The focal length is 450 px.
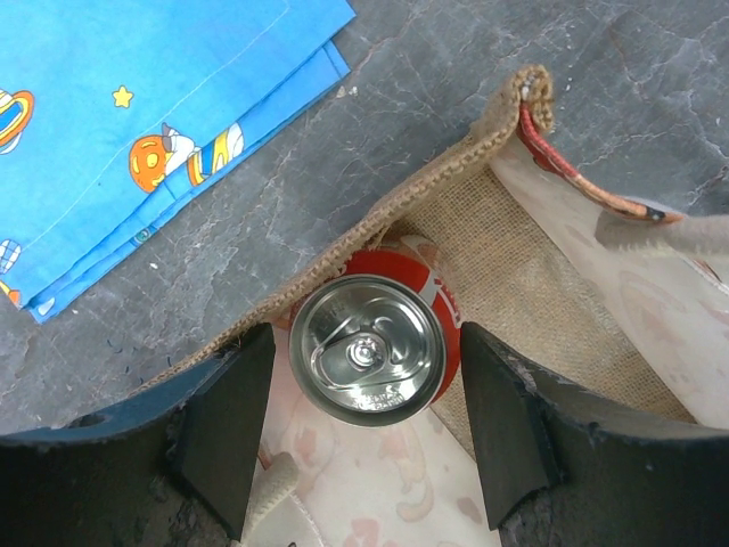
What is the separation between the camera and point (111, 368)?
1.008ft

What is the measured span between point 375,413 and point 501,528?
0.177ft

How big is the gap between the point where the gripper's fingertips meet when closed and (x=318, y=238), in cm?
12.6

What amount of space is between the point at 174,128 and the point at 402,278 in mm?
189

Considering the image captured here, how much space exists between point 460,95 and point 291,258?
0.439 feet

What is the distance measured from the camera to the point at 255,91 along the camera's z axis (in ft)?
0.820

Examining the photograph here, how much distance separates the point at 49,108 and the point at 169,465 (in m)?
0.286

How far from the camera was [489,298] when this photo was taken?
0.250 metres

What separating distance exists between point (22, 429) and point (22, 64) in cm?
25.7

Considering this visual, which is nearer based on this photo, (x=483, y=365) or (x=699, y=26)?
(x=483, y=365)

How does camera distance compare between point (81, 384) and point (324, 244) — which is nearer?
point (324, 244)

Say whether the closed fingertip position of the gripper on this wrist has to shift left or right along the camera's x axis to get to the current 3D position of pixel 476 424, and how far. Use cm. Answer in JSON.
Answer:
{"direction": "right", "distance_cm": 3.2}

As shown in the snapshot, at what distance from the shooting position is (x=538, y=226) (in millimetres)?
238

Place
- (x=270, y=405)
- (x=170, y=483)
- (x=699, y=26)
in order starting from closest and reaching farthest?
(x=170, y=483)
(x=270, y=405)
(x=699, y=26)

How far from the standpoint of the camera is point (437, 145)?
0.802 feet

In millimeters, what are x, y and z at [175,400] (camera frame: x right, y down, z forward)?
(-37, 24, 84)

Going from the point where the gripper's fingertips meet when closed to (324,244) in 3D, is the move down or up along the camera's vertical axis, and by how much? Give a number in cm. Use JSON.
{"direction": "up", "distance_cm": 3.6}

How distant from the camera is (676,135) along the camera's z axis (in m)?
0.223

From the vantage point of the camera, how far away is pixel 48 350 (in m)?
0.314

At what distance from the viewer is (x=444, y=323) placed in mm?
144

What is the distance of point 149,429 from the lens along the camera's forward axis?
0.224 ft

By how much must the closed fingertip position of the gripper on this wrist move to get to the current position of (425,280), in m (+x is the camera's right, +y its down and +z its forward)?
(0.021, -0.016, 0.001)

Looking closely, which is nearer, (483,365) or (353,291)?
(483,365)

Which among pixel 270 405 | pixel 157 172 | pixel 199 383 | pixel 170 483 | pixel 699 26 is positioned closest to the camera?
pixel 170 483

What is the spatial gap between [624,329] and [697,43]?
0.145 m

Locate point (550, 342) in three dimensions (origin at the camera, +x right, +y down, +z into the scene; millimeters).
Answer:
(100, 39, 247)

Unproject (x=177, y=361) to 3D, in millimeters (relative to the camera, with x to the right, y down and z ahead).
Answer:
(-130, 60, 297)
